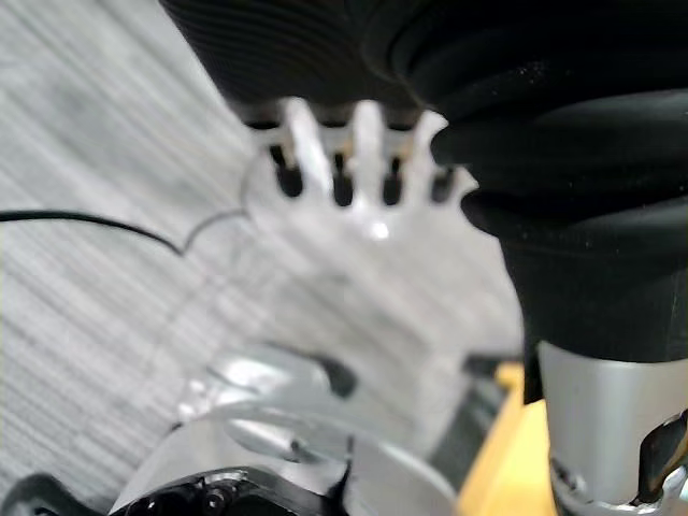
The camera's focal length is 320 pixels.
I'd like the distance from the camera to the grey floor at pixel (x=99, y=177). [cm]
approx. 49.4 centimeters

Could you estimate how far the surface at (x=163, y=24) is from the camera? [cm]
approx. 56.1 centimeters

In terms of distance to the camera, which is greater: the surface at (x=198, y=133) or the surface at (x=556, y=401)?
the surface at (x=198, y=133)

Is the surface at (x=182, y=16) nearer the camera than the surface at (x=368, y=261), or is it the reverse?
the surface at (x=182, y=16)

camera to the surface at (x=220, y=363) distance pls
[cm]
approx. 51.8 centimeters

Quick one: depth of the surface at (x=581, y=303)? [cm]
approx. 6.5 centimeters

